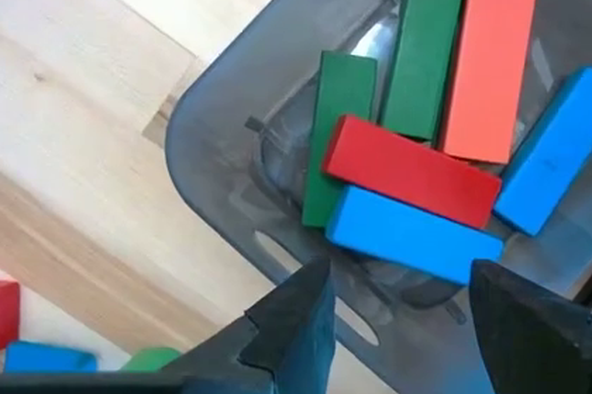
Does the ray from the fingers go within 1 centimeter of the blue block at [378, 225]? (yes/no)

no

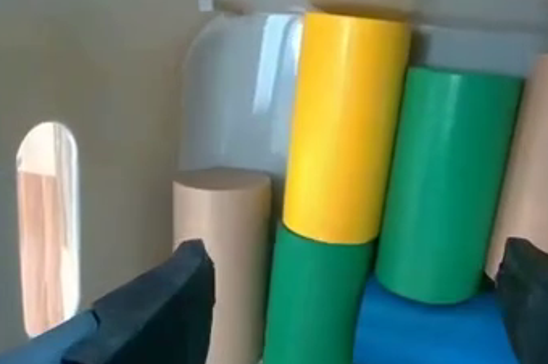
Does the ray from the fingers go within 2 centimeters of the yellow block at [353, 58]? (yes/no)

no

